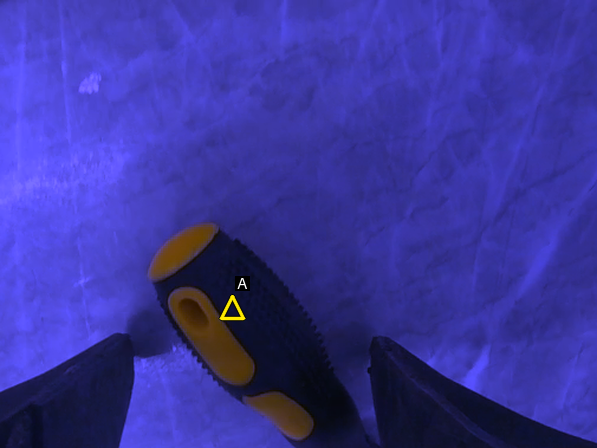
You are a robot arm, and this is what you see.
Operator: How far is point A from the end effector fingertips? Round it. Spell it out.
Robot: three centimetres
